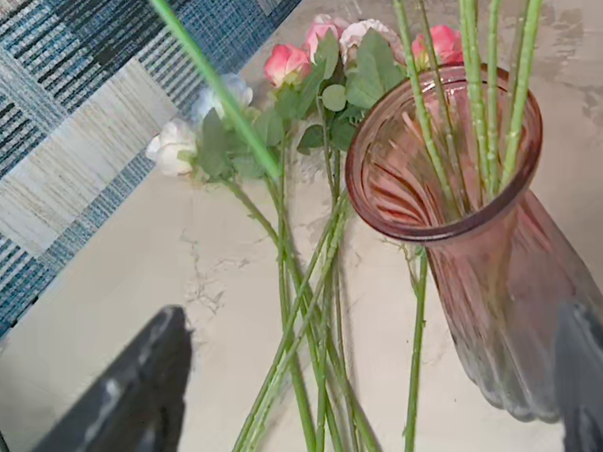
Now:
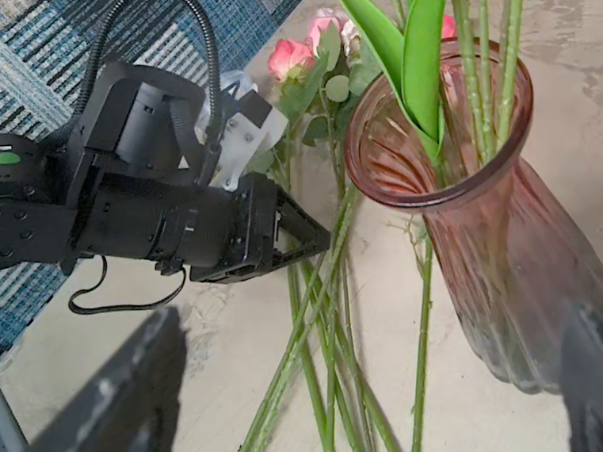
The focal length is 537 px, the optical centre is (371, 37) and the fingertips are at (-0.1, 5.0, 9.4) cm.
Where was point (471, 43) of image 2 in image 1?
[478, 68]
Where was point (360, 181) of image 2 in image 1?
[362, 207]
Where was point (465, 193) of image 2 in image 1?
[471, 229]
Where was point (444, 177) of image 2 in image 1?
[446, 202]
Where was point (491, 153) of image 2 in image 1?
[496, 184]
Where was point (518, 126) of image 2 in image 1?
[527, 160]
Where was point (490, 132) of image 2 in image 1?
[494, 160]
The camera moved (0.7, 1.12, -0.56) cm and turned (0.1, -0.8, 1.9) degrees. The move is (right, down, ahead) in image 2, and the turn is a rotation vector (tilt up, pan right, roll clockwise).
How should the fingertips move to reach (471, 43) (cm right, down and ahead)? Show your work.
Match in image 1: (478, 68)
Lens distortion: small
Without the rotation = (478, 68) rotated by (-0.1, 0.8, -1.9) degrees = (487, 65)
Disparity in y = 65 - 43 = 22 px
Pixels from centre = 65 - 37 = 28 px
Depth = (focal length * move down - pixels from centre * move ahead) / disparity = (537 * 1.12 - 28 * (-0.56)) / 22 = (601.44 - (-15.68)) / 22 = 617.12 / 22 = 28.1 cm
Right of the camera = (x - centre x) * depth / focal length = (471 - 371) * 28.1 / 537 = 5.2 cm
Down from the camera = (y - centre y) * depth / focal length = (43 - 37) * 28.1 / 537 = 0.3 cm
Offset = (right, down, depth) - fingertips = (5.2, 0.3, 28.1) - (-0.1, 5.0, 9.4) = (5.3, -4.7, 18.7) cm
If I closed now, would that point be between the fingertips? no
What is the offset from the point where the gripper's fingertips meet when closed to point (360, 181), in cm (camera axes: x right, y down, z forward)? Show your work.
Match in image 1: (362, 207)
Lens distortion: small
Without the rotation = (362, 207) rotated by (-0.1, 0.8, -1.9) degrees = (375, 208)
Disparity in y = 208 - 181 = 27 px
Pixels from centre = 208 - 37 = 171 px
Depth = (focal length * move down - pixels from centre * move ahead) / disparity = (537 * 1.12 - 171 * (-0.56)) / 27 = (601.44 - (-95.76)) / 27 = 697.2 / 27 = 25.8 cm
Right of the camera ~ -0.5 cm
Down from the camera ~ 6.5 cm
Offset = (right, down, depth) - fingertips = (-0.5, 6.5, 25.8) - (-0.1, 5.0, 9.4) = (-0.4, 1.5, 16.4) cm
If I closed now, would that point be between the fingertips? no
